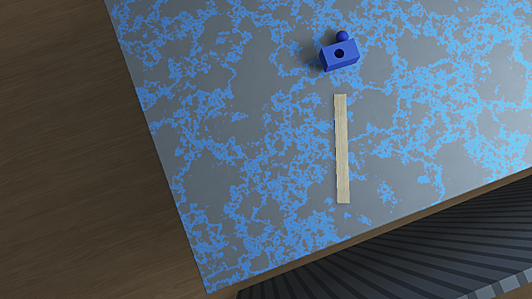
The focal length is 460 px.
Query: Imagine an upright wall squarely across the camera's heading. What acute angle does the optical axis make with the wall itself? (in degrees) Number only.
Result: 9
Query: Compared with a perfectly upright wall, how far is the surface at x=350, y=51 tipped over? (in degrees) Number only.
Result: 90
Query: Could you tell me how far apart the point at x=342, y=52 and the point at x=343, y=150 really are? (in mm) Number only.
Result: 223
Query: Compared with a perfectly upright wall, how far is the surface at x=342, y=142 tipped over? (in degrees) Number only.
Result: 90
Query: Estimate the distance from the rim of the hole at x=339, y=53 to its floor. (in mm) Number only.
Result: 38
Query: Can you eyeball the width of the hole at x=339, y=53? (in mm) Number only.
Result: 22
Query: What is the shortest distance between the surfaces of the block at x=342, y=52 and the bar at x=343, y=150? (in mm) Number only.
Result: 55
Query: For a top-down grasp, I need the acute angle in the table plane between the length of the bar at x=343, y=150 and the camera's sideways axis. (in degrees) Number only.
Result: 90
